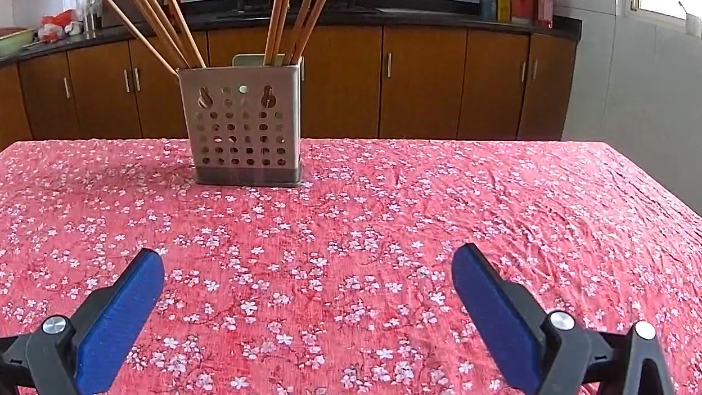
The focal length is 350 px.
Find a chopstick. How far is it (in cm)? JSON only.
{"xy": [195, 54], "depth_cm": 33.7}
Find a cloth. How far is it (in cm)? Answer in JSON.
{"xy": [310, 364], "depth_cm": 19.7}
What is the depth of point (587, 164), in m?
0.44
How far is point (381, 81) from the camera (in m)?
1.52
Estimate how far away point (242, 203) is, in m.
0.38
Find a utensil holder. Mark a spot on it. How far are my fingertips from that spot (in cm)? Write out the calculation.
Where the fingertips would meet: at (311, 245), depth ≈ 12.9 cm
Utensil holder: at (242, 110), depth ≈ 36.9 cm
Ahead = object depth - fingertip depth = 36.9 - 12.9 = 24.0 cm
Right of the fingertips ≈ -7.3 cm
Down from the fingertips ≈ -7.9 cm
Total distance = √(ahead² + right² + down²) = √(24.0² + (-7.3)² + (-7.9)²) = 26.3 cm
